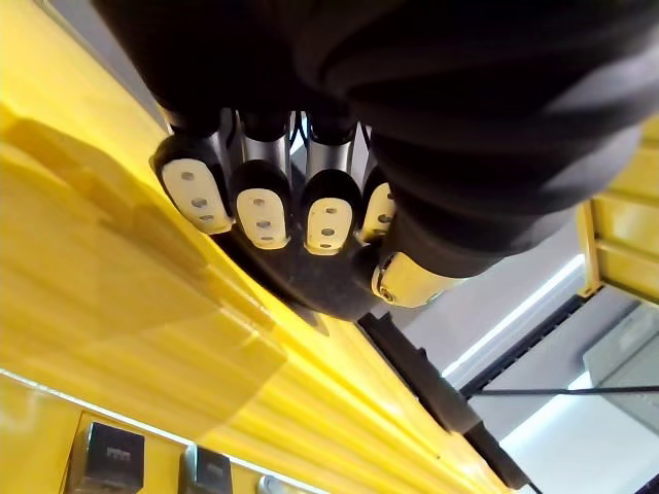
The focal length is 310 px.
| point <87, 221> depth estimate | 7 cm |
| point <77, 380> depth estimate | 7 cm |
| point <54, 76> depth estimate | 12 cm |
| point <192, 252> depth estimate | 9 cm |
